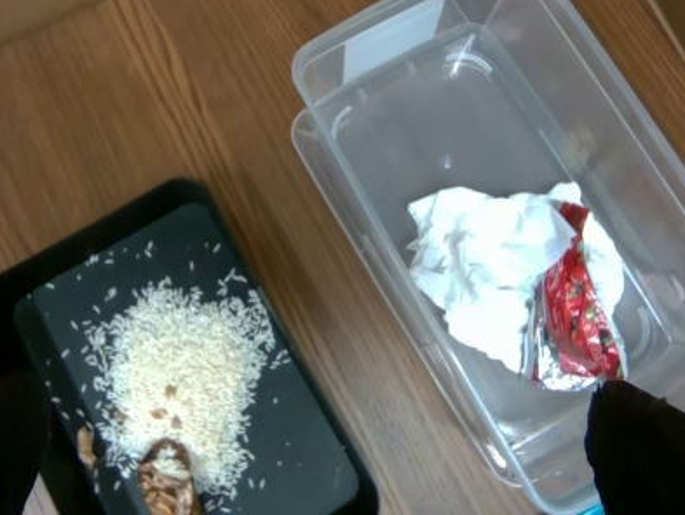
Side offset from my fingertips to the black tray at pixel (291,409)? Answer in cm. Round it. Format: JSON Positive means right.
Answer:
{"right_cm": -2}
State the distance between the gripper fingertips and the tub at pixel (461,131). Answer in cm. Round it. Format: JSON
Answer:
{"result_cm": 39}
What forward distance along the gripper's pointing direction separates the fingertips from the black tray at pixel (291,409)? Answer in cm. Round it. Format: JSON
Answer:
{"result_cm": 23}
